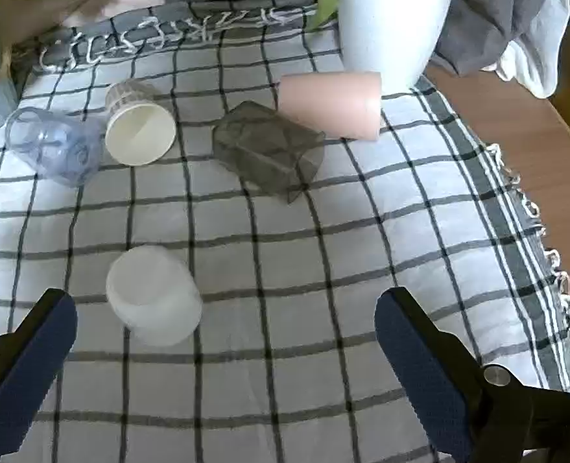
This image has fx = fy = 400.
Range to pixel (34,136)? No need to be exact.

Roughly 40 centimeters

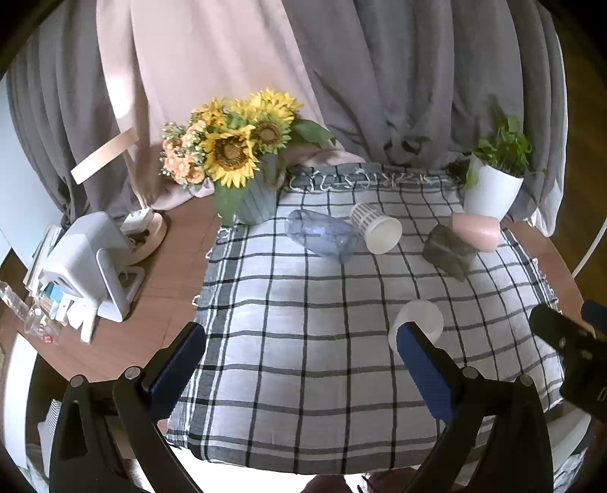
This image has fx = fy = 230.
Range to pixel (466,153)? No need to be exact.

Roughly 51 centimeters

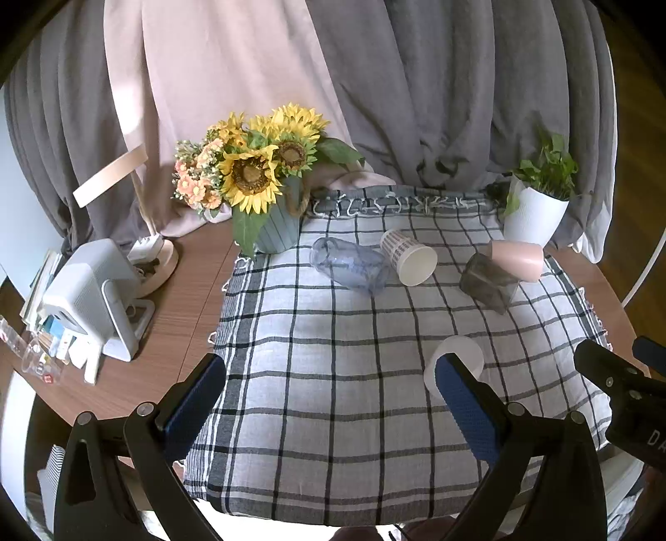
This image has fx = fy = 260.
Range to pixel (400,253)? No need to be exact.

Roughly 39 centimeters

